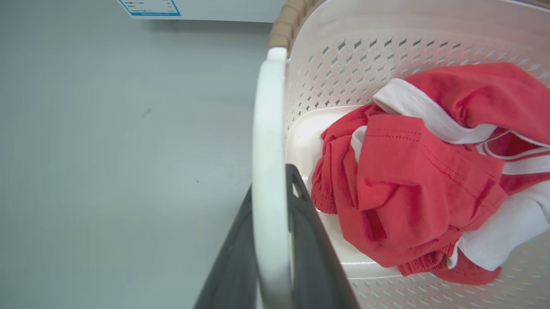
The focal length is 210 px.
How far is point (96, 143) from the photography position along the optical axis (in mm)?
306

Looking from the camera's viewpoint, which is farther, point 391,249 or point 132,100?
point 132,100

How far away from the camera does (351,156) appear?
0.175 metres

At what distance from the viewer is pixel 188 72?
1.058 feet

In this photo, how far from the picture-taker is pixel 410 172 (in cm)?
14.0

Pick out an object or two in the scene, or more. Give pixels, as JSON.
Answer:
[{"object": "blue-edged label", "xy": [148, 7]}]

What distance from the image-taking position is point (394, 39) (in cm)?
16.3

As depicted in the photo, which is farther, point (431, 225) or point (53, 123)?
point (53, 123)

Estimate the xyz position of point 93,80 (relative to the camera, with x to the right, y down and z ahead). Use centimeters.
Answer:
(-28.2, -13.0, 31.0)

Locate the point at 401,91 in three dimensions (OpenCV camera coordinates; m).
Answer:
(0.106, -0.061, 0.176)

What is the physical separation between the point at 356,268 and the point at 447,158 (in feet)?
0.444

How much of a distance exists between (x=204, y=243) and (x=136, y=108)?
0.747ft

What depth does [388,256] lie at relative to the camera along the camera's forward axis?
16.6 cm

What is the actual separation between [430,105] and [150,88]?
0.358 m

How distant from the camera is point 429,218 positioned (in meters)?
0.138

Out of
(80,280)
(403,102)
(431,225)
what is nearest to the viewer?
(431,225)

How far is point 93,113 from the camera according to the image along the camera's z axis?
30.8 cm

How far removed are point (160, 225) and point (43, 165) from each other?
0.668ft
